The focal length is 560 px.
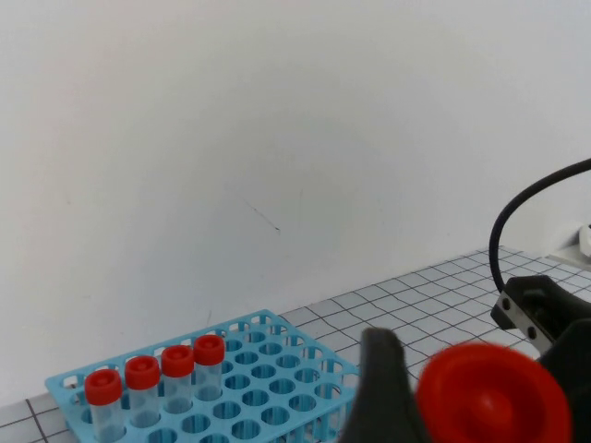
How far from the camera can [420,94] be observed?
88.4 cm

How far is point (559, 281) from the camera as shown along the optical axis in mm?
1036

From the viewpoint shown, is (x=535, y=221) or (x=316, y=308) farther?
(x=535, y=221)

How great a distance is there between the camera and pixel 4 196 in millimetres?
560

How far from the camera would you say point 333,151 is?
0.809 metres

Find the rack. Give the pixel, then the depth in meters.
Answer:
(267, 389), 0.572 meters

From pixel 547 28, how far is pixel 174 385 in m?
0.920

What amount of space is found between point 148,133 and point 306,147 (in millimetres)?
231

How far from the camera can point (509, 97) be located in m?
1.030

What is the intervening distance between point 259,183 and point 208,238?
0.101 m

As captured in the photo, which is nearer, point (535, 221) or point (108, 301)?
point (108, 301)

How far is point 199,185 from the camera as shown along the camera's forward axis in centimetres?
68.9

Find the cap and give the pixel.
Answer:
(489, 396)

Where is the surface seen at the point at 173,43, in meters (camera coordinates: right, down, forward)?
(-0.136, -0.202, 0.619)

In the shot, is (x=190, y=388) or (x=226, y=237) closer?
(x=190, y=388)

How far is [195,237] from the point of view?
0.708 meters

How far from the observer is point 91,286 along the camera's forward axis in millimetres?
645

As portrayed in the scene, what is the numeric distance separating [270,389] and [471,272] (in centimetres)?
58.1

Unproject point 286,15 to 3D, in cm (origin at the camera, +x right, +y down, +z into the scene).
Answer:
(-1.3, -26.2, 69.6)
